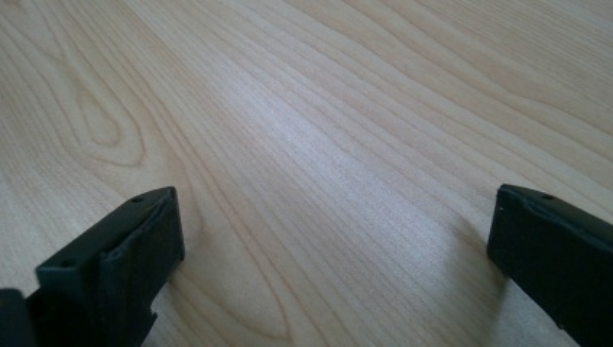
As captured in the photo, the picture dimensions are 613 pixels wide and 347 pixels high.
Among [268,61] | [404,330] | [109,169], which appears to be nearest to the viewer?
[404,330]

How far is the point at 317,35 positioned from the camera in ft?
0.454

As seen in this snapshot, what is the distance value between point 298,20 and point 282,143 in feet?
0.217

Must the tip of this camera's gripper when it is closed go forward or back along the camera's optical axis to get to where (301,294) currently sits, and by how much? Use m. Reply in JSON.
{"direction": "back", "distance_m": 0.022}

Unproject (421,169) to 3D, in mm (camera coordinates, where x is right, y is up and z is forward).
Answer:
(40, 1, 109)

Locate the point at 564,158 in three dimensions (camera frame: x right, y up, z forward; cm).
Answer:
(9.2, 0.5, 11.1)

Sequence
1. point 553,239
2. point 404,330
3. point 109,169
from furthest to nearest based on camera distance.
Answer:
point 109,169 > point 404,330 > point 553,239

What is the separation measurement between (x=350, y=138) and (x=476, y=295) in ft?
0.207

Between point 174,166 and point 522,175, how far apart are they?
120 mm

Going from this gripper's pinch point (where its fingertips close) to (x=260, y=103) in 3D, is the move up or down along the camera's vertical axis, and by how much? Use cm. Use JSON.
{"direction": "up", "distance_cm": 3.3}

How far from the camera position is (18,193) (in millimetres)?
104

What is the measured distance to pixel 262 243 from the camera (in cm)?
9.7

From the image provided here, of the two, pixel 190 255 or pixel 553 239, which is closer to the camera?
pixel 553 239

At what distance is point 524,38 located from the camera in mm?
138

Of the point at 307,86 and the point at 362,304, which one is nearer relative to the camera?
the point at 362,304

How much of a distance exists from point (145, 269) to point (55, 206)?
0.205ft

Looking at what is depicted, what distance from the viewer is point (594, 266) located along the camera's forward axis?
0.057 metres

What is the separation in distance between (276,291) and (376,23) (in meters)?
0.121

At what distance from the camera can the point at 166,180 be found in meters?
0.106

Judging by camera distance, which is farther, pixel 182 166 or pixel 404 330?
pixel 182 166

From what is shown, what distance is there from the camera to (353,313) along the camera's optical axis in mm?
88

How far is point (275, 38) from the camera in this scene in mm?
137

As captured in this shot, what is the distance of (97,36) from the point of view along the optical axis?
0.138 m

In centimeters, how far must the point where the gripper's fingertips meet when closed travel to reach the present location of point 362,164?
1.5

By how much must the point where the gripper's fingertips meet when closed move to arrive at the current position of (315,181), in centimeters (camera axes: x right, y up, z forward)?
(-0.5, 0.4, -0.6)

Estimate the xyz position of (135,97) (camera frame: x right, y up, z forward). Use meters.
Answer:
(-0.067, 0.030, 0.122)

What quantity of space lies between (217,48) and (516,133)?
124mm
